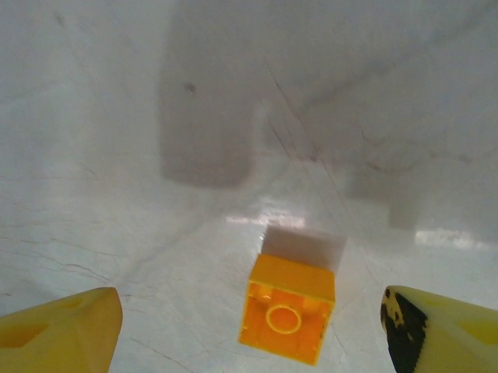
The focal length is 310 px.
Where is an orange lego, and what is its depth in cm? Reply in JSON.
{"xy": [291, 294], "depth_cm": 11.7}
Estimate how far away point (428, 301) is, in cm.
7.8
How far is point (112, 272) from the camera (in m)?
0.16
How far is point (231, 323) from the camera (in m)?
0.15
